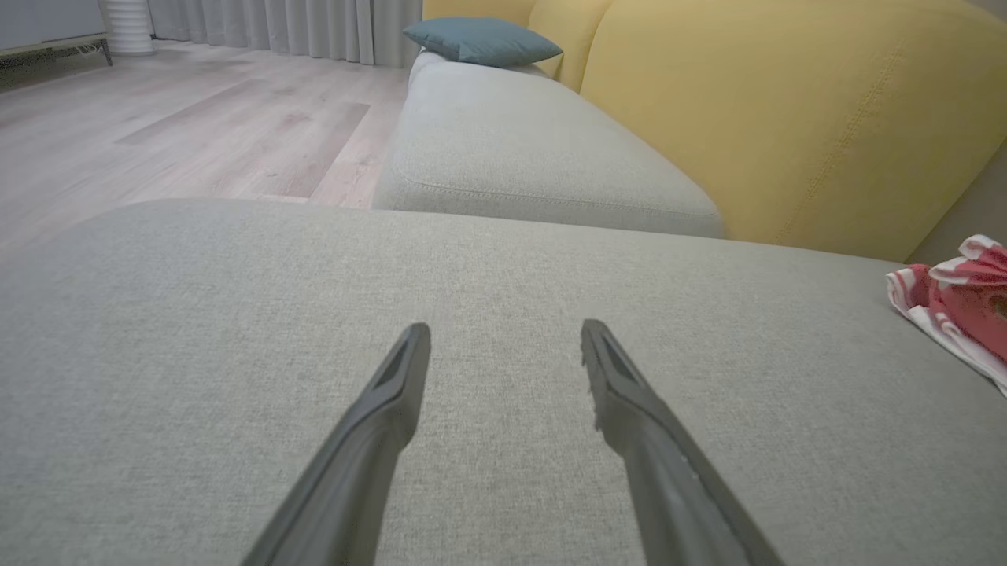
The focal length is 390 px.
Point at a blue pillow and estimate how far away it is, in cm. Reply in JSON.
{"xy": [491, 42], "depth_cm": 140.6}
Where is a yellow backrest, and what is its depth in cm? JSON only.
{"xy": [820, 104], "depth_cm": 51.6}
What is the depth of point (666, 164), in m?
0.721
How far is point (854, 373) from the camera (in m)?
0.248
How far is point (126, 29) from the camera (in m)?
2.133
